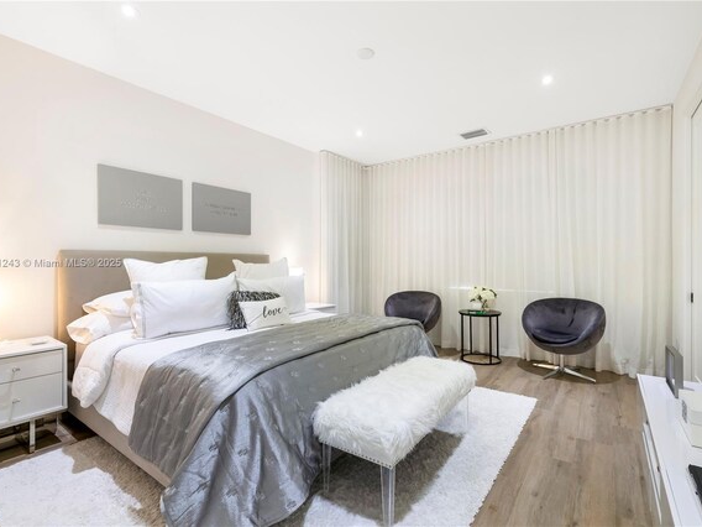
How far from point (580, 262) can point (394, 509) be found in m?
3.36

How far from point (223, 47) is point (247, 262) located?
81.2 inches

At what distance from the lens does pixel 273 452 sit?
1.51 metres

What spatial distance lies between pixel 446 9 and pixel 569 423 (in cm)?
294

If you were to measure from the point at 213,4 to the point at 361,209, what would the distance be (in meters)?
3.60

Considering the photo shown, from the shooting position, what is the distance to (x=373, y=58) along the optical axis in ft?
8.43

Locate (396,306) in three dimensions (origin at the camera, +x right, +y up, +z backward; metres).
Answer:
(0.63, -0.59, -4.79)

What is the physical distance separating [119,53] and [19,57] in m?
0.63

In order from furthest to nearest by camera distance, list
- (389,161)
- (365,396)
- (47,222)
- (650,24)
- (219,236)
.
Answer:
(389,161) → (219,236) → (47,222) → (650,24) → (365,396)

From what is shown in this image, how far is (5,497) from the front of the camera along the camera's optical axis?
1.80m

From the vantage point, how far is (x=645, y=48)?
2.41m

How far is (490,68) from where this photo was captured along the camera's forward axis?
2.69m

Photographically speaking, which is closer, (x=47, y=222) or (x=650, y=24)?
(x=650, y=24)

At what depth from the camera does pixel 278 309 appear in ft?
9.25

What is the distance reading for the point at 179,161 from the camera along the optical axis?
3.32 m

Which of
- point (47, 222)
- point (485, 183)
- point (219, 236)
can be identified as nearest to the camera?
point (47, 222)

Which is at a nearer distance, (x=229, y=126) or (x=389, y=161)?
(x=229, y=126)

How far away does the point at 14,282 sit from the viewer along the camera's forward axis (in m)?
2.44

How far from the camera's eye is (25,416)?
7.14 ft

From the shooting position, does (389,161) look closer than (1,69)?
No

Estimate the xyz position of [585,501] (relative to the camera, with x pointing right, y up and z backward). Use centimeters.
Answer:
(118, -119, -171)

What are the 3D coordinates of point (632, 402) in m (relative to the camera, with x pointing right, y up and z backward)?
(2.36, -1.17, -2.84)

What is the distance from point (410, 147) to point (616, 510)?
407 cm
